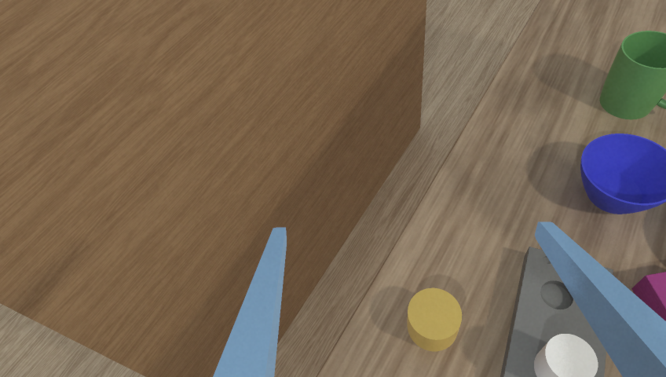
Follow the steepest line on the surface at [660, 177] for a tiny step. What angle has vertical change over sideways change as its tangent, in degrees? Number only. 68
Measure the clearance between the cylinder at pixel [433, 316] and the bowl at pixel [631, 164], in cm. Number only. 19.6
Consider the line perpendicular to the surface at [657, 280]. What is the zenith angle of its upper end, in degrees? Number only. 0
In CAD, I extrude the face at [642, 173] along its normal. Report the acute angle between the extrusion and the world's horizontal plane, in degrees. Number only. 26
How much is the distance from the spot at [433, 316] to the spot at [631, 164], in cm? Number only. 30.7
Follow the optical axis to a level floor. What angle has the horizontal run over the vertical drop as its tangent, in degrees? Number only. 36
